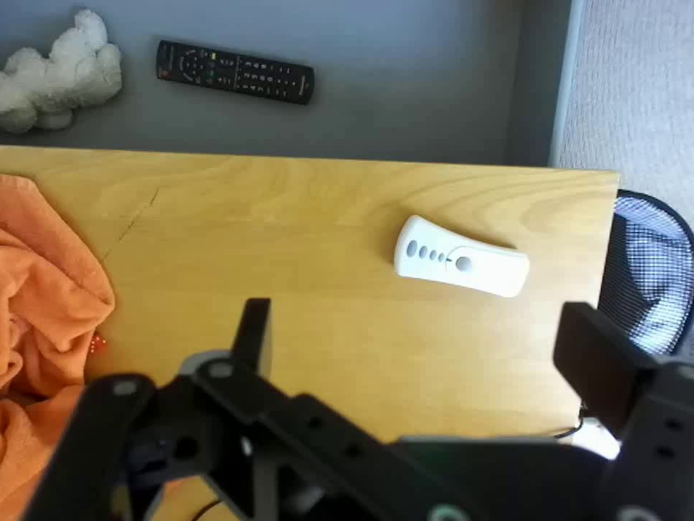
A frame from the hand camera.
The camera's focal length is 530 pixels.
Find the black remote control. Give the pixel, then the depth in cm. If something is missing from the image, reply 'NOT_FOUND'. x=236, y=72, 70 cm
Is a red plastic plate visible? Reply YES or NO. NO
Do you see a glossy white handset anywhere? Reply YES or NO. YES
